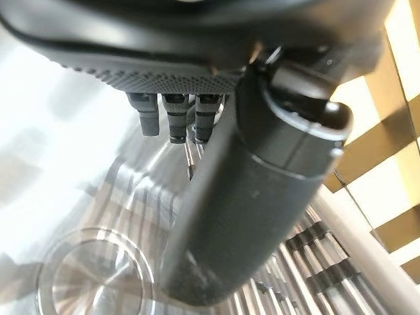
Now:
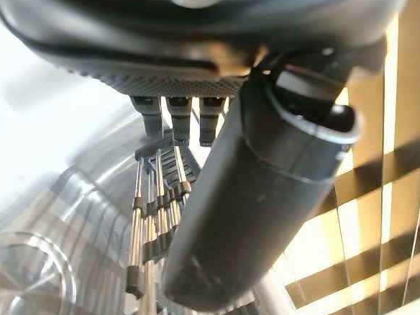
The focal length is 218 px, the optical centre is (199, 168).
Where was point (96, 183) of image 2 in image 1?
[144, 170]
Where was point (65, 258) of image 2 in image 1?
[134, 245]
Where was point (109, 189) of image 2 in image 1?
[158, 173]
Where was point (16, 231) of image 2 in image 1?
[83, 228]
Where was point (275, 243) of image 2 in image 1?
on the gripper
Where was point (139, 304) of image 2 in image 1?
hidden
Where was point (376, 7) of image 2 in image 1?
on the gripper
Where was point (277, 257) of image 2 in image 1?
on the gripper
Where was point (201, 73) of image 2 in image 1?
on the gripper
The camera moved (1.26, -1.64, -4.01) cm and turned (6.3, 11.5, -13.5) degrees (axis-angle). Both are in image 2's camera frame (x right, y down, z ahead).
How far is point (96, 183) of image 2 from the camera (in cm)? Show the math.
Match in image 1: (144, 170)
Lens distortion: small
Without the rotation = (144, 170) rotated by (-6.3, -11.5, 13.5) degrees = (93, 176)
Shift in y = 176 - 183 = -7 px, too small to triangulate
Estimated depth ≈ 44.9 cm
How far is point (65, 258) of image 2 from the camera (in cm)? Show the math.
Match in image 1: (134, 245)
Lens distortion: small
Without the rotation = (134, 245) rotated by (-6.3, -11.5, 13.5) degrees = (56, 256)
Shift in x = 56 - 65 = -9 px, too small to triangulate
Estimated depth ≈ 32.0 cm
